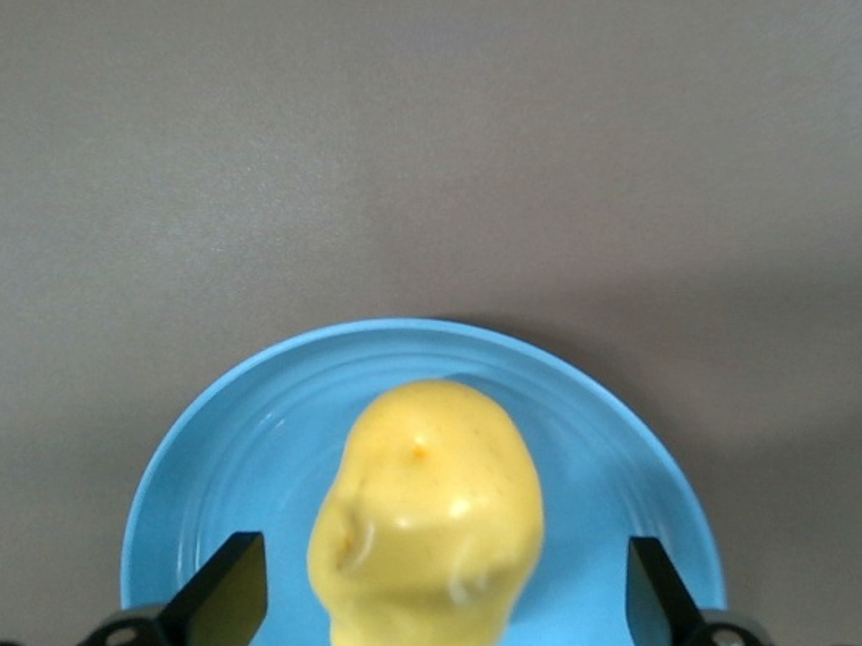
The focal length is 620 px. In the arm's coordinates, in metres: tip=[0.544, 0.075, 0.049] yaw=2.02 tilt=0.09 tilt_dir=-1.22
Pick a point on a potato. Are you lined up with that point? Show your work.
Potato: pixel (429, 532)
Spot straight below the gripper: (452, 548)
Error right in the picture ≈ -0.007 m
Error up in the picture ≈ 0.004 m
Picture right, in the arm's axes = (cos(yaw), sin(yaw)) = (cos(2.02), sin(2.02)) = (-0.434, 0.901)
Picture up, in the arm's axes = (-sin(yaw), cos(yaw)) = (-0.901, -0.434)
Move = error right × picture right + error up × picture up = -0.007 × (-0.434, 0.901) + 0.004 × (-0.901, -0.434) = (-0.001, -0.008) m
New position = tip + move = (0.544, 0.075) + (-0.001, -0.008) = (0.543, 0.067) m
Length of the move = √((-0.001)² + (-0.008)²) = 0.008 m
Lined up (within 0.02 m)? 0.008 < 0.02, so yes
